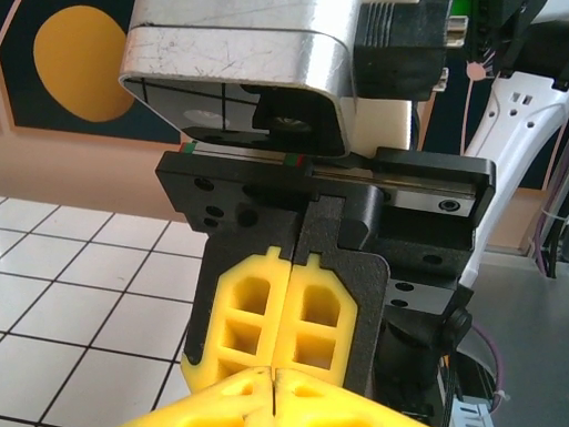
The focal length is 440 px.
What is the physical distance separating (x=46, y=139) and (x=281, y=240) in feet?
2.587

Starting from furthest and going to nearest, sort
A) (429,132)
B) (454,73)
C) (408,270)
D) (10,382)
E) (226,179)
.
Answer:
(429,132), (454,73), (10,382), (408,270), (226,179)

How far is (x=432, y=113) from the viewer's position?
673 mm

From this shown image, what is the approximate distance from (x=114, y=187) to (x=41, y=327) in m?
0.348

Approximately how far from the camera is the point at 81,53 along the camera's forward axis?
0.695 meters

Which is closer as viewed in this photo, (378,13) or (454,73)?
(378,13)

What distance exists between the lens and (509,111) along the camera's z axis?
40.1cm

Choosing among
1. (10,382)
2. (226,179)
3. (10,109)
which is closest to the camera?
(226,179)

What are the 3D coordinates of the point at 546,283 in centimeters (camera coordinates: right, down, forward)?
(39.7, 10.6, 67.5)

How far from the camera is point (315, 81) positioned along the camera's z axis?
76mm

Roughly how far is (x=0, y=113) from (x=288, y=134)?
2.737 ft

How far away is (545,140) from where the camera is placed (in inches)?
15.86

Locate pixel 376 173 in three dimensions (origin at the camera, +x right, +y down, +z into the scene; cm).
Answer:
(2.8, -1.2, 13.6)

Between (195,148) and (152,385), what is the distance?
1.251 feet

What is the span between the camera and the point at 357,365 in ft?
0.359

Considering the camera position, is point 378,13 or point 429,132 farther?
point 429,132

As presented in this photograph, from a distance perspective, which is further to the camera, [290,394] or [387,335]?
[387,335]

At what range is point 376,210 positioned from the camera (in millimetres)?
125

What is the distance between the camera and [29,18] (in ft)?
2.224

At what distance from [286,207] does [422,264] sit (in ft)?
0.172

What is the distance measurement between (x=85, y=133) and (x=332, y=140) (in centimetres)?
74.9

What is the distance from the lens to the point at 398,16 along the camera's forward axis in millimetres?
83

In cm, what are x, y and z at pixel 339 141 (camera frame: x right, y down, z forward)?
(1.4, -1.8, 11.4)
